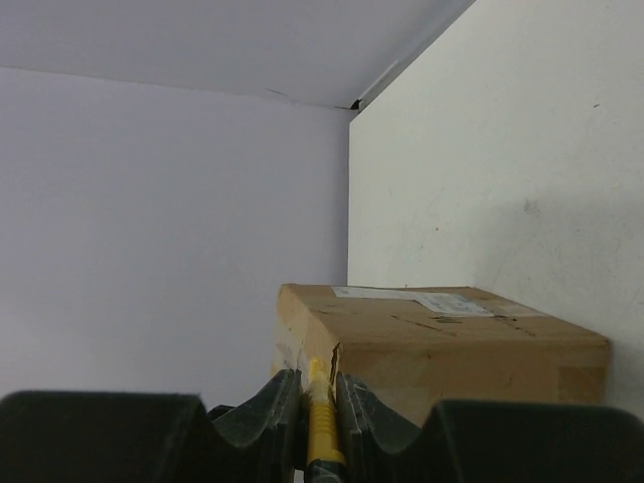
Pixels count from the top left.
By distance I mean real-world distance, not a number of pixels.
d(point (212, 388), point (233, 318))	5.0 in
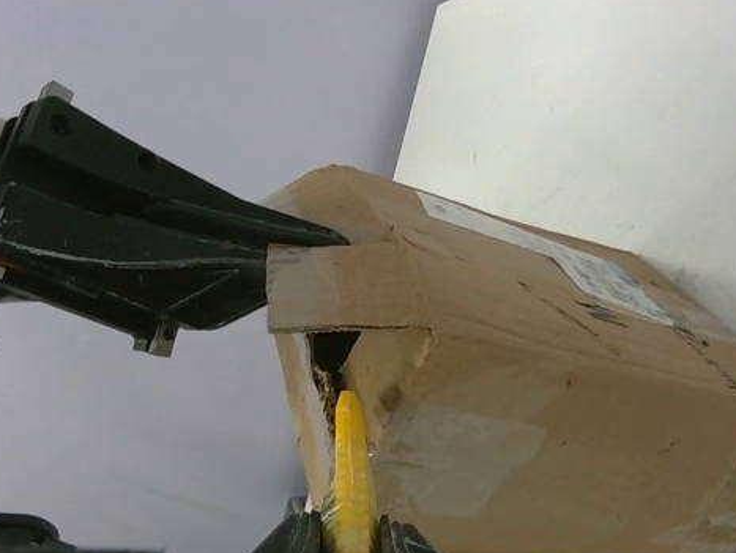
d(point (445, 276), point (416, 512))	3.4 in
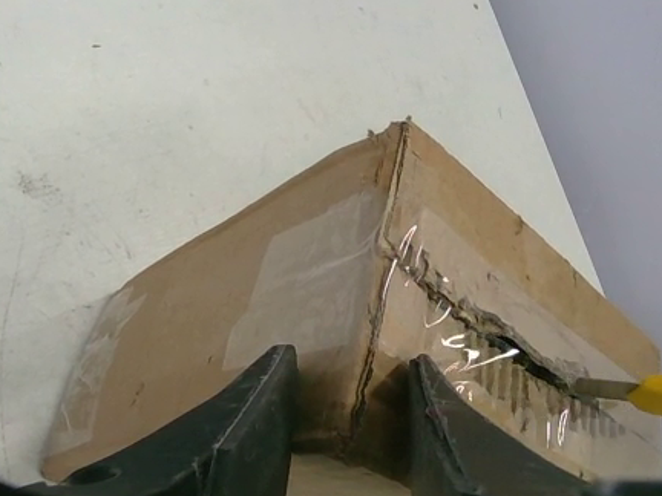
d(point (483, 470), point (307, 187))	5.4 in
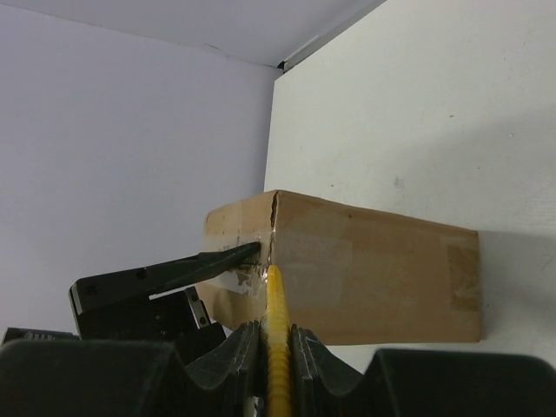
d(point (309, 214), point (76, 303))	6.4 in
